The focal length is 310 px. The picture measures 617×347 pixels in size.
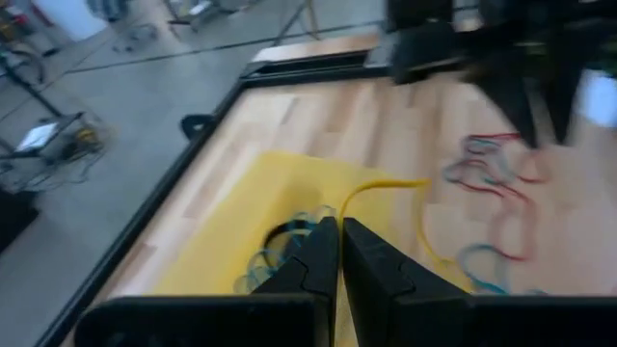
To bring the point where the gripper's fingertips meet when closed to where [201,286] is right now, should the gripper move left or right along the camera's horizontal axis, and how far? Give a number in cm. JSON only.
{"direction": "left", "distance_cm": 14.3}

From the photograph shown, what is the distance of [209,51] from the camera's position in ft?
10.586

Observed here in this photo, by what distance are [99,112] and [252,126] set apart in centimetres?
315.3

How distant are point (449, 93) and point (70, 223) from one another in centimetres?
237.9

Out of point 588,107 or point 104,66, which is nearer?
point 588,107

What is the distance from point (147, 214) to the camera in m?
0.495

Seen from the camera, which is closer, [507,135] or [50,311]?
[507,135]

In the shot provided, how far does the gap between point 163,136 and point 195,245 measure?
2.227 m

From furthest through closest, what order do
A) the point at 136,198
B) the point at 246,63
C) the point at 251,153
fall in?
the point at 246,63 > the point at 136,198 > the point at 251,153

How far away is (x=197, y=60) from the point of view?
125.29 inches

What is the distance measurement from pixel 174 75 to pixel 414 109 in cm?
315.0

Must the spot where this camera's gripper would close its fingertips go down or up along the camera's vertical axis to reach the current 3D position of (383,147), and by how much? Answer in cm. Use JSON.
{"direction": "up", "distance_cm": 6.0}

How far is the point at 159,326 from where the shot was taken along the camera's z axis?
35 mm

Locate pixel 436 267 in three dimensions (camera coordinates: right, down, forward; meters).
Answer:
(0.128, 0.093, 0.317)

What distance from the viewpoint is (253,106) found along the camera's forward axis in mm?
639

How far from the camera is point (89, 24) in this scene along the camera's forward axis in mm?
4187

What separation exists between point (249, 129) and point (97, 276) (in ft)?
1.080

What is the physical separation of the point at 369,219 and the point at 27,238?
8.447 feet

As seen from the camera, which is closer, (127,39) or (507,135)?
(507,135)

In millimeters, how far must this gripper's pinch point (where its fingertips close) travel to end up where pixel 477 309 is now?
76

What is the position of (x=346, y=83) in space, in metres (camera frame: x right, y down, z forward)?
(0.067, -0.177, 0.594)

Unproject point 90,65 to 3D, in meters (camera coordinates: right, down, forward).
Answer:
(-2.879, -1.448, 4.021)

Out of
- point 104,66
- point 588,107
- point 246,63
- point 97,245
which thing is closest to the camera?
point 588,107

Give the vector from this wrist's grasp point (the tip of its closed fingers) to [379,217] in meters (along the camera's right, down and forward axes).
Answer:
(0.072, 0.030, 0.267)

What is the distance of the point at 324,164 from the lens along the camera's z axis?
1.518 ft

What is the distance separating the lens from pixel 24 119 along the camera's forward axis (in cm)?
317.2

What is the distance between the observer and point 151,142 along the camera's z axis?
238.8cm
